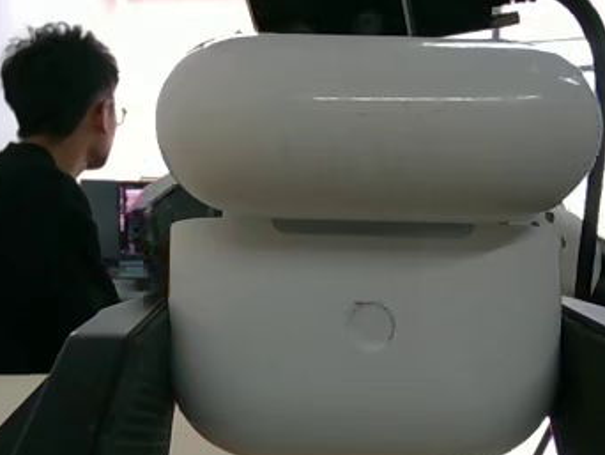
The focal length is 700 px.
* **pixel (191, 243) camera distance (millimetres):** 88
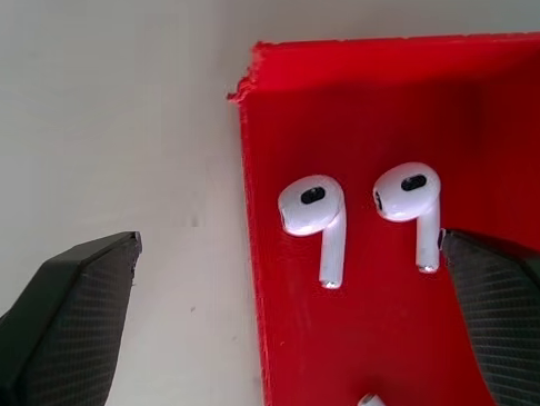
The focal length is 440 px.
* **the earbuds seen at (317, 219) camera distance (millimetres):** 143
